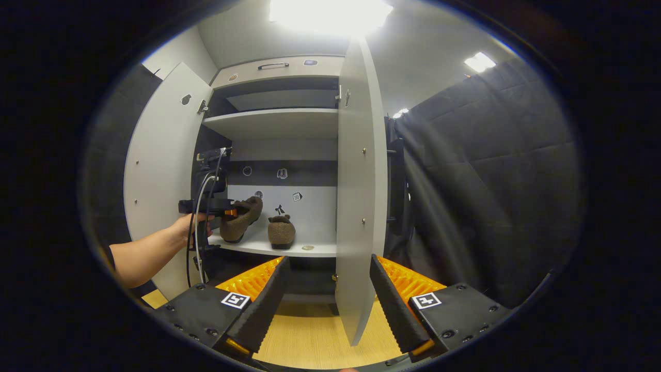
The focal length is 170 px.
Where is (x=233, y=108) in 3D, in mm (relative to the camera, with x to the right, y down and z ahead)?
(-470, -447, 608)

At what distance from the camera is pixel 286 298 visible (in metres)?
0.405

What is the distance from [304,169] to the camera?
2.334ft

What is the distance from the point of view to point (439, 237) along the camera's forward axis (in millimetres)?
749

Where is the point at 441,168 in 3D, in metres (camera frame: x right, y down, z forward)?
(0.630, -0.142, 0.783)

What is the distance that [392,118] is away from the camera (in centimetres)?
121.8

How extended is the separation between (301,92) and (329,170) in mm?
403

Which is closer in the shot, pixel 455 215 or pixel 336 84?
pixel 336 84

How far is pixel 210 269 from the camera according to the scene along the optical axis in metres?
0.429

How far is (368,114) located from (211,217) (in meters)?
0.423

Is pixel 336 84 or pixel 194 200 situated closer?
pixel 194 200

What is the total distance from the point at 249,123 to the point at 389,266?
2.032 ft

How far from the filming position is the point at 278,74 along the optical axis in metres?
0.419

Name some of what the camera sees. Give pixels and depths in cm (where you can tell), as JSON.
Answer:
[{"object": "handle", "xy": [273, 65]}, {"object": "shelf", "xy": [309, 250], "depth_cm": 43.3}]

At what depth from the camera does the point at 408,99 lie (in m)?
1.068

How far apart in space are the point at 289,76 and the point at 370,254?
2.014ft

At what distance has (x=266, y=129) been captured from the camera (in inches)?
22.71
